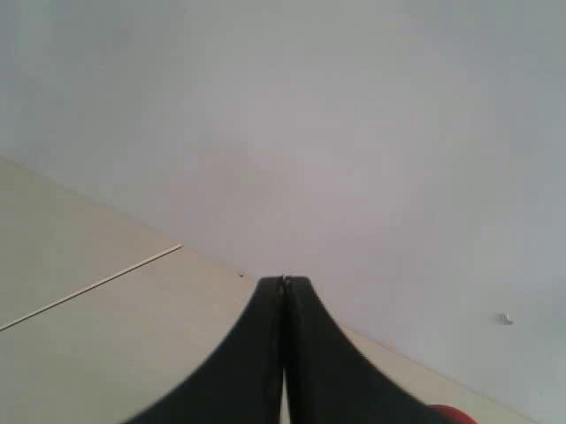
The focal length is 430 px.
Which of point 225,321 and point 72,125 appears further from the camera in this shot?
point 72,125

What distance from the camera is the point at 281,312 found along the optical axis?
0.096 m

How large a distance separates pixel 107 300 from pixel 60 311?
0.205ft

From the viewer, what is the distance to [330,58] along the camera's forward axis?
0.625 meters

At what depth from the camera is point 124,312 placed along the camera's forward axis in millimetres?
559

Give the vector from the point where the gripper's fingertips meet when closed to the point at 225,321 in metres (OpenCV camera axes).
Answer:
(-0.082, 0.152, 0.503)

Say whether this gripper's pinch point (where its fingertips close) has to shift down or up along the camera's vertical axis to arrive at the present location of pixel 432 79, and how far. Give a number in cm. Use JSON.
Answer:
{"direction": "up", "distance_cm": 18.3}

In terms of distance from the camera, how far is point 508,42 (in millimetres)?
543

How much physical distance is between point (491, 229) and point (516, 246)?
0.128ft

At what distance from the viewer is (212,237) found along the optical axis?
0.781 meters

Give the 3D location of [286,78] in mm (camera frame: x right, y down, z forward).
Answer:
(7, -172, 655)

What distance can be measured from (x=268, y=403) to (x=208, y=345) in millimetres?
522

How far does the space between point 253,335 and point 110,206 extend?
82.2 cm

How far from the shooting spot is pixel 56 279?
0.575 m

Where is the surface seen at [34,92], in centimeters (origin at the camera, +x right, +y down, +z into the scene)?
(-46.8, -19.0, 83.5)

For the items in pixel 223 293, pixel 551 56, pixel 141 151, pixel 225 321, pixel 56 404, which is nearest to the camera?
pixel 56 404

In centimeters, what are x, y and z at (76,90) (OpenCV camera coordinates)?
(-37.3, -18.6, 79.9)

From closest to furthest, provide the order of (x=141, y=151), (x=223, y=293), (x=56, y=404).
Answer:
(x=56, y=404) < (x=223, y=293) < (x=141, y=151)

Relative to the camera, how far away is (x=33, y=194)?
806mm

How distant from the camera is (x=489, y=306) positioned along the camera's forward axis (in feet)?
2.107

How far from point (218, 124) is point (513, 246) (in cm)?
47.6

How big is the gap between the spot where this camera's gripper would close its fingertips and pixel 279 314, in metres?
0.026

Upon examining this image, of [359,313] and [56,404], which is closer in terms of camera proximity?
[56,404]

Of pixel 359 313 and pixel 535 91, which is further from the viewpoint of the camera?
pixel 359 313

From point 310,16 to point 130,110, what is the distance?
35.7 cm

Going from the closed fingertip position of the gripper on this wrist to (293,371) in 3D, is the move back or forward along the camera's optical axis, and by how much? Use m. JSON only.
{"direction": "back", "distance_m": 0.028}

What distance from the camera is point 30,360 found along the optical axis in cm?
42.9
